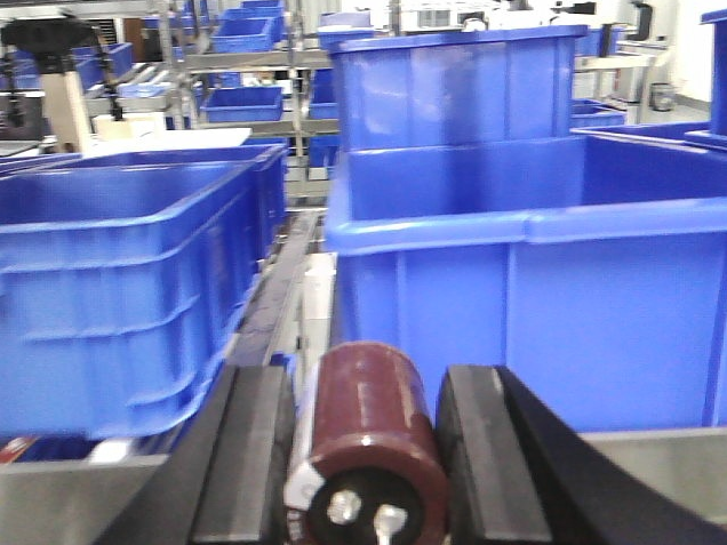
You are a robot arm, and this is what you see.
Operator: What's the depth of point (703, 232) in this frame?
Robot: Somewhere near 335 mm.
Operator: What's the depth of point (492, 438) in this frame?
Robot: Somewhere near 91 mm.
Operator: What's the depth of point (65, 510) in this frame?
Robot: Somewhere near 360 mm.
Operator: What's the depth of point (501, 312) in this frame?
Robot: Somewhere near 359 mm.
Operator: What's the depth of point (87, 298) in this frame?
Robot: Somewhere near 390 mm.
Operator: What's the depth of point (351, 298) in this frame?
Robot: Somewhere near 361 mm.
